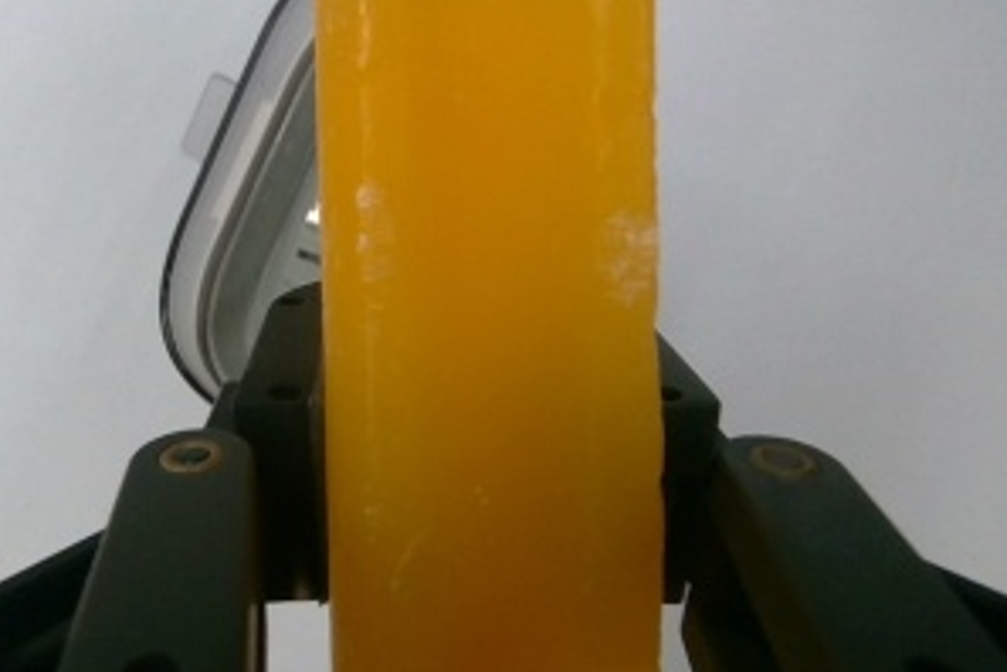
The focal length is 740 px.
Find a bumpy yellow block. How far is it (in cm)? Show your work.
Position in the image: (483, 49)
Edge pixels: (326, 365), (652, 360)
Size in the image = √((652 − 326)² + (365 − 360)²) = 326 px
Physical size ≈ 3.3 cm
Distance = focal length × physical size / size in the image = 740 × 3.3 / 326 = 7.5 cm
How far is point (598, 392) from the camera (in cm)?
7.3
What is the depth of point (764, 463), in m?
0.08
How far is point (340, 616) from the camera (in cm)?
7.5
